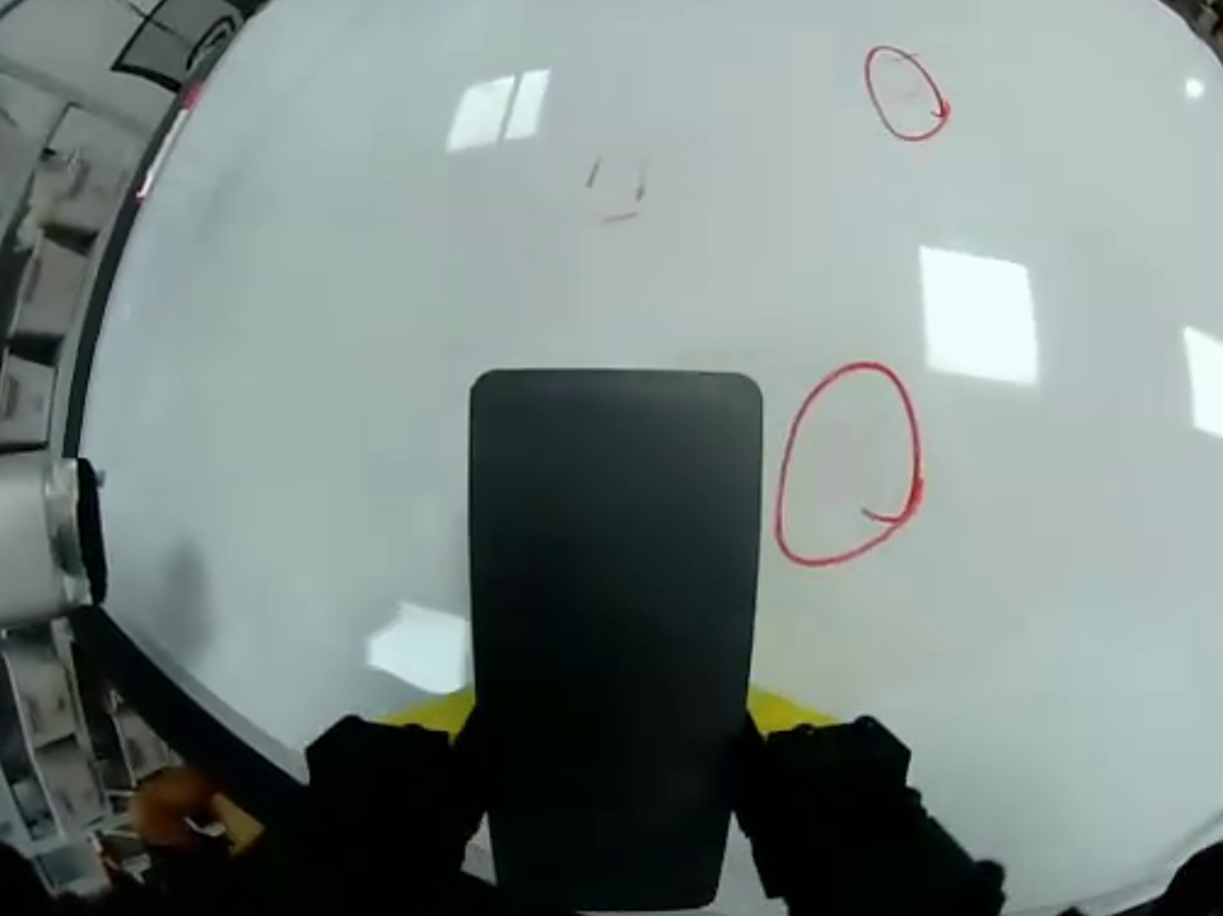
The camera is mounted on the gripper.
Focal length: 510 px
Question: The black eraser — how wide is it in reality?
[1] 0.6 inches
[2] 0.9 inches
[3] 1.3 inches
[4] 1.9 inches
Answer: 4

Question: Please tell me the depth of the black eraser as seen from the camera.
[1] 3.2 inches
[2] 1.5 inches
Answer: 1

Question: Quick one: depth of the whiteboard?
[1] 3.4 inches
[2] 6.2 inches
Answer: 2

